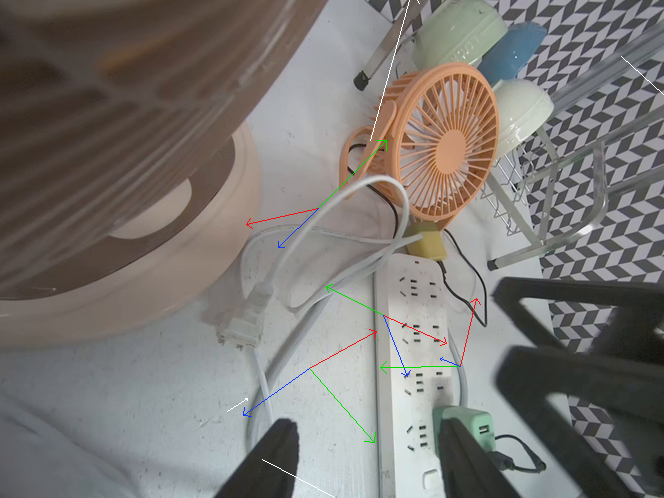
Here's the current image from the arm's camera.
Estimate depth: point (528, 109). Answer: Point (528, 109) sits about 322 millimeters away.
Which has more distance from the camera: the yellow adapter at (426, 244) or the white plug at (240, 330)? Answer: The yellow adapter sits farther back.
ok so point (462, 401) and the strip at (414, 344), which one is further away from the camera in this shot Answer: Point (462, 401) is further away.
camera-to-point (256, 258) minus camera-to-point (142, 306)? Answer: 65 millimeters behind.
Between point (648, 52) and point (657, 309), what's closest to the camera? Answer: The nearer one is point (657, 309).
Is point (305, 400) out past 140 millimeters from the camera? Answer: yes
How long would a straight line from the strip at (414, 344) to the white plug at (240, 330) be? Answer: Straight line: 167 millimeters.
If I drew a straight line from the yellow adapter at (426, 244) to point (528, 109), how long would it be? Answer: About 190 millimeters, straight-line.
